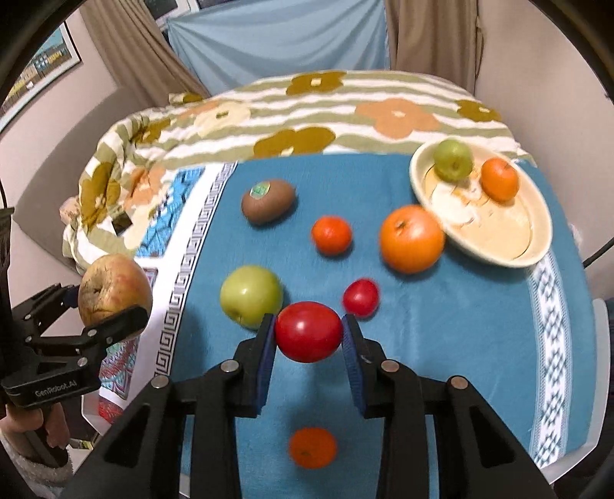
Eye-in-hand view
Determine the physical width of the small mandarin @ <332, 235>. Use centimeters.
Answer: about 3.8 centimeters
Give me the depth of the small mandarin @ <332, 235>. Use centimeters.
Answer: about 21.3 centimeters
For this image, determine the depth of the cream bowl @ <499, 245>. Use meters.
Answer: about 0.197 meters
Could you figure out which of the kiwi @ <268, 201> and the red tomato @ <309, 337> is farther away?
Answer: the kiwi
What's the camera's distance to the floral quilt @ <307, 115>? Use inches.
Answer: about 27.8 inches
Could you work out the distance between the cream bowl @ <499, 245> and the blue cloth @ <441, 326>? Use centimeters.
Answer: about 12.1 centimeters
